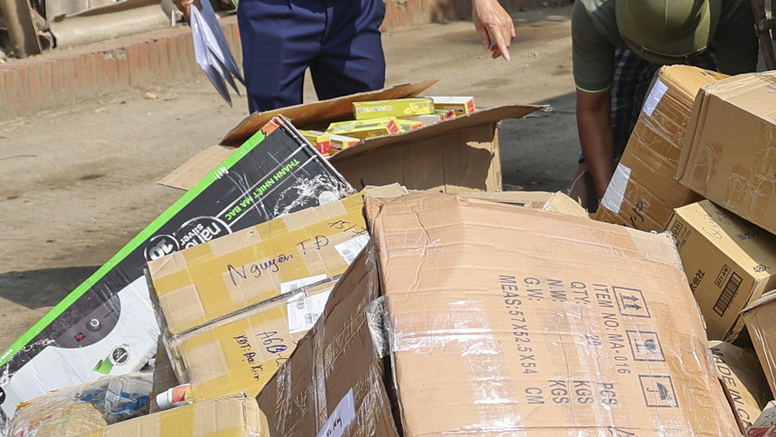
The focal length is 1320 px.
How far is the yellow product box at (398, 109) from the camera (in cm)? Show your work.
Edges: (354, 111), (433, 105)
Physical size ≈ 21.0 cm
Size in the image = √((433 − 354)² + (111 − 105)²) = 79 px
Distance from the camera = focal length × physical size ÷ size in the image = 1320 × 21.0 ÷ 79 = 350.9 cm
